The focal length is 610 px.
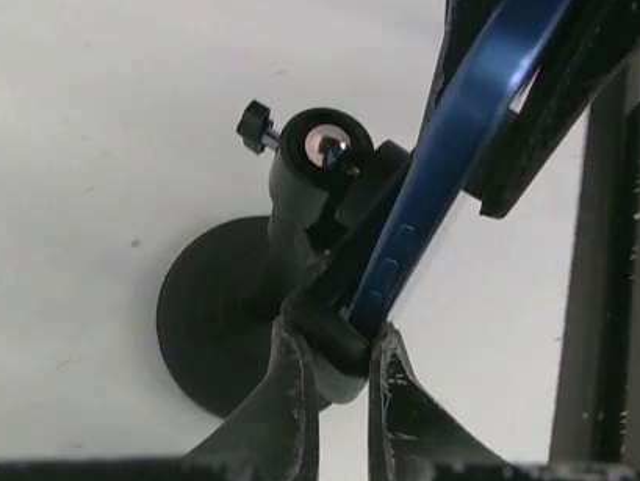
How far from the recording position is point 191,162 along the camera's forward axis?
0.36m

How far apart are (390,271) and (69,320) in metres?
0.24

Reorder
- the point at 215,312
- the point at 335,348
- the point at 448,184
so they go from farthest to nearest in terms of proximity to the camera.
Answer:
the point at 215,312
the point at 335,348
the point at 448,184

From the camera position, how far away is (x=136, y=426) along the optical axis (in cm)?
30.1

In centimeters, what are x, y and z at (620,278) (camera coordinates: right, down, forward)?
(19.3, 2.4, 37.9)

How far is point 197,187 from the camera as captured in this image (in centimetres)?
35.6

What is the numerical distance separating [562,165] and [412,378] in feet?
1.12

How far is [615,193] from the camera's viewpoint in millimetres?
410

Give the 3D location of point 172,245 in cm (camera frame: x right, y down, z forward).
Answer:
(-8.0, 0.3, 34.0)

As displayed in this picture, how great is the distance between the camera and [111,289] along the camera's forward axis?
1.067 ft

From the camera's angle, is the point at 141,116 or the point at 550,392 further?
the point at 141,116

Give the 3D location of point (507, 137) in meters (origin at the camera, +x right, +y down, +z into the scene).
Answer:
(0.039, -0.021, 0.124)

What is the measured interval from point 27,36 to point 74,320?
17.9cm

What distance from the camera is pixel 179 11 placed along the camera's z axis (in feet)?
1.32

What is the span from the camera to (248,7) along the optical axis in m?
0.41

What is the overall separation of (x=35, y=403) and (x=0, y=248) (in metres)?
0.08

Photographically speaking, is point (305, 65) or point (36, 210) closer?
point (36, 210)

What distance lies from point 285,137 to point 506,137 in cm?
7.4

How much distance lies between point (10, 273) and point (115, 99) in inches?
4.61

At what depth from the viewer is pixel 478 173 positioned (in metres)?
0.13

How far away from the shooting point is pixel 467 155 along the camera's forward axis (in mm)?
95

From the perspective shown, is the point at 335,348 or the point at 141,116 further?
the point at 141,116

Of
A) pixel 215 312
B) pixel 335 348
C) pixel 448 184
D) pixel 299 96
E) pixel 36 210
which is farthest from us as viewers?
pixel 299 96
